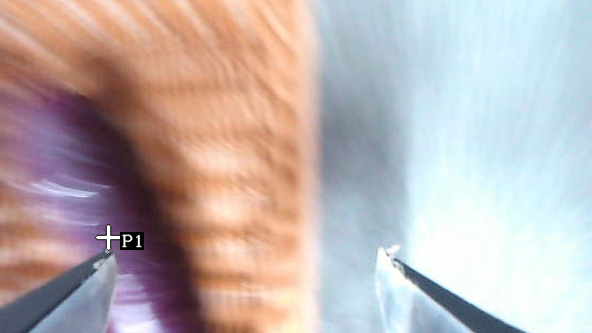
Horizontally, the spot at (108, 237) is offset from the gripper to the left.
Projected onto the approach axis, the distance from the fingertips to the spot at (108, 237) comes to 47 mm.
